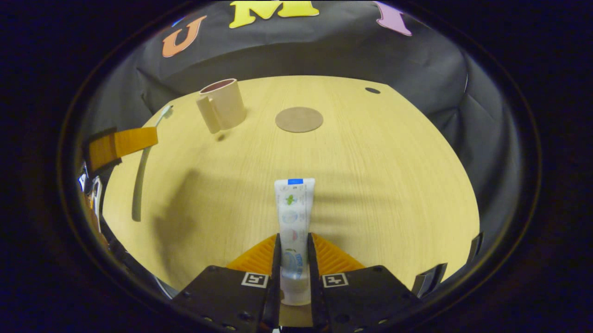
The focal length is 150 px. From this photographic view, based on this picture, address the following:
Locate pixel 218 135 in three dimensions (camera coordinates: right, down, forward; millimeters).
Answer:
(-153, -77, 252)

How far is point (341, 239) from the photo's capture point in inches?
5.63

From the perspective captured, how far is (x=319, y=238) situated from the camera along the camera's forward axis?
125 mm

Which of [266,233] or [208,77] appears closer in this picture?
[266,233]

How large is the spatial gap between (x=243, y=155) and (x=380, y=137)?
0.24m

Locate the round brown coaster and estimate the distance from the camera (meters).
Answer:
(299, 119), 0.268 meters

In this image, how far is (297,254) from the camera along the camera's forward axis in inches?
4.55

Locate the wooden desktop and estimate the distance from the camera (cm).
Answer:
[394, 185], 17.9 cm

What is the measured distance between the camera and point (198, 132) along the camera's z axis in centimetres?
26.6

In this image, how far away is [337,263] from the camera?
84 millimetres

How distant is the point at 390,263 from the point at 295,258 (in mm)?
117

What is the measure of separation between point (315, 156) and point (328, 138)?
0.160 feet

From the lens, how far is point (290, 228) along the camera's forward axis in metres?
0.13

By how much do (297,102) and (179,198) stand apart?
324 mm

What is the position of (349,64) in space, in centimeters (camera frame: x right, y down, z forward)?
(19.2, -45.3, 39.4)

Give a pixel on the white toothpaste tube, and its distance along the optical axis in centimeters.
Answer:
(293, 208), 13.2 centimeters

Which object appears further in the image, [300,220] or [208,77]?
[208,77]

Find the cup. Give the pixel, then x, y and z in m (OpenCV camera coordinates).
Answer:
(222,104), at (-0.132, -0.133, 0.213)

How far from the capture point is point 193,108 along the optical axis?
35.4cm

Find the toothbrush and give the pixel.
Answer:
(141, 171)

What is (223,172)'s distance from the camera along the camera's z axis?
0.658 feet

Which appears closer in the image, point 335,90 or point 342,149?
point 342,149
